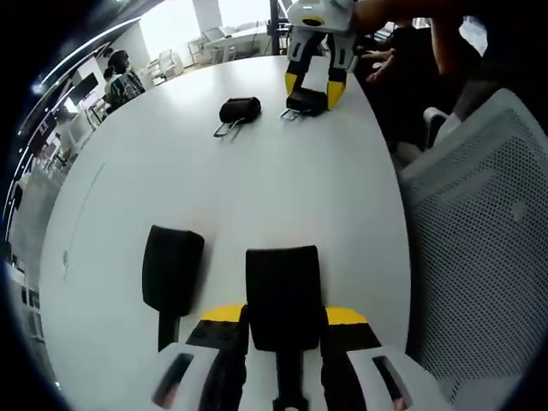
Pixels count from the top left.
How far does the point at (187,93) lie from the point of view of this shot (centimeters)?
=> 31.4 centimeters
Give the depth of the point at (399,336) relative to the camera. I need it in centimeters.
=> 11.0 centimeters
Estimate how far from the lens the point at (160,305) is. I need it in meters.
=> 0.117 meters
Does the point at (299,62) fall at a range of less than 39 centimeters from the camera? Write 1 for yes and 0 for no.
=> 1
